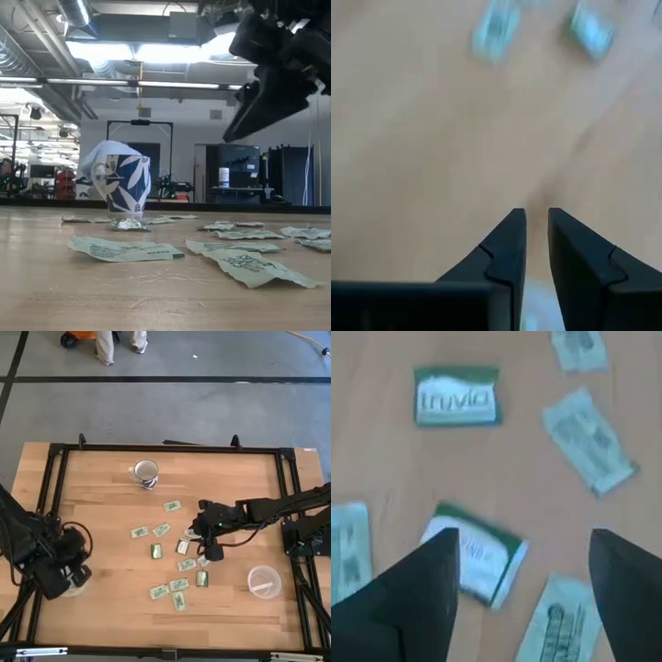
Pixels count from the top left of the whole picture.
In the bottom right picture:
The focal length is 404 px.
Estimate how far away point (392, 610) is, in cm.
6.2
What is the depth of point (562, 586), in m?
0.21
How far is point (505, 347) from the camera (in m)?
0.26
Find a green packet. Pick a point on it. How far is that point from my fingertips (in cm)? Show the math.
Where the fingertips would meet: at (522, 555), depth ≈ 10.9 cm
Green packet: at (457, 396), depth ≈ 23.8 cm
Forward = object depth - fingertip depth = 23.8 - 10.9 = 12.9 cm
Right of the fingertips ≈ -2.6 cm
Down from the fingertips ≈ -7.2 cm
Distance = √(forward² + right² + down²) = √(12.9² + (-2.6)² + (-7.2)²) = 15.0 cm
